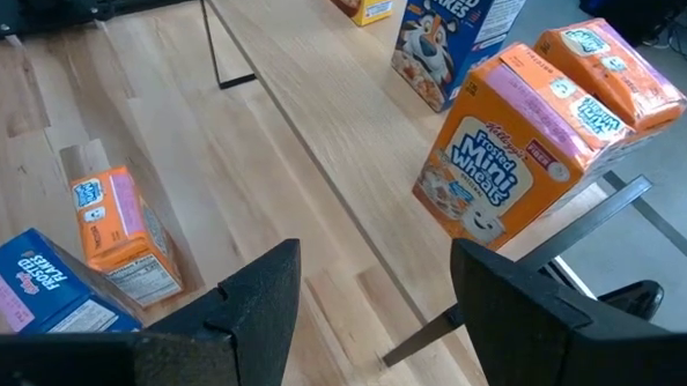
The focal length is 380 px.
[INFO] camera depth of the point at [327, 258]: 404 millimetres
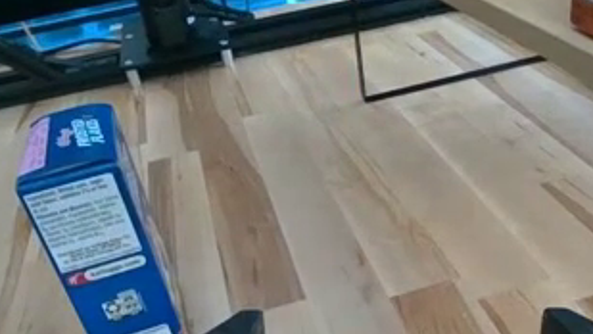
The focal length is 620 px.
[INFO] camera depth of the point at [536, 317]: 310 millimetres
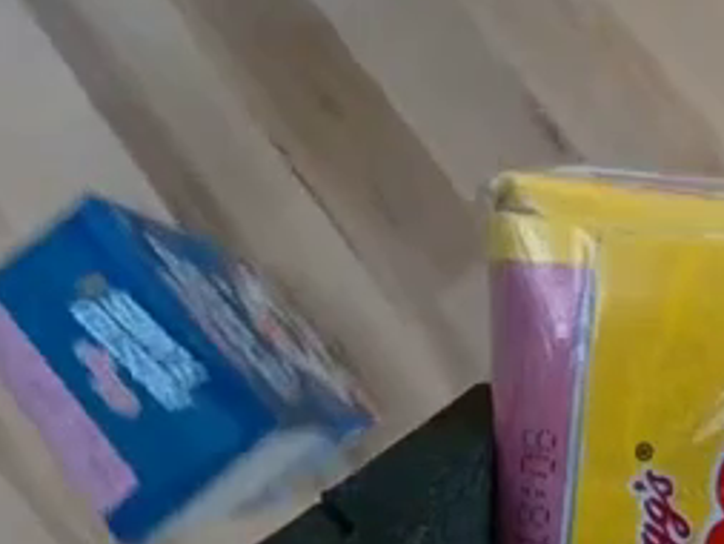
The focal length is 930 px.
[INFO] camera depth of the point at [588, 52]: 337 millimetres
